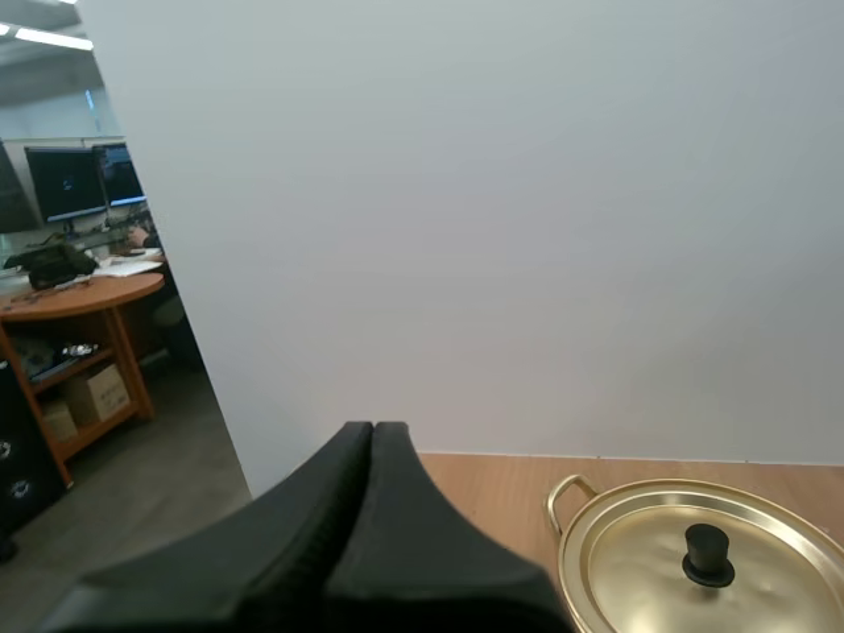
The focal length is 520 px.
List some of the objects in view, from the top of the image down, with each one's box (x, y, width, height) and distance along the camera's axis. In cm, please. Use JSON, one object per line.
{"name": "black computer monitor", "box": [94, 144, 52, 63], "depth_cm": 308.9}
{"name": "black computer monitor", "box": [25, 148, 82, 74], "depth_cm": 274.3}
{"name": "black bag", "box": [5, 244, 93, 46], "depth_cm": 218.6}
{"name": "wooden desk", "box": [0, 273, 164, 212], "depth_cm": 179.9}
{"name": "black drawer cabinet", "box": [0, 360, 65, 174], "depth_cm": 177.3}
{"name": "cardboard box", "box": [63, 364, 66, 62], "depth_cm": 213.5}
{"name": "cardboard box", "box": [42, 401, 36, 41], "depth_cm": 198.0}
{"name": "wooden desk", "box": [421, 454, 423, 134], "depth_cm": 50.0}
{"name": "gold pot with lid", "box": [546, 475, 298, 158], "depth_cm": 31.8}

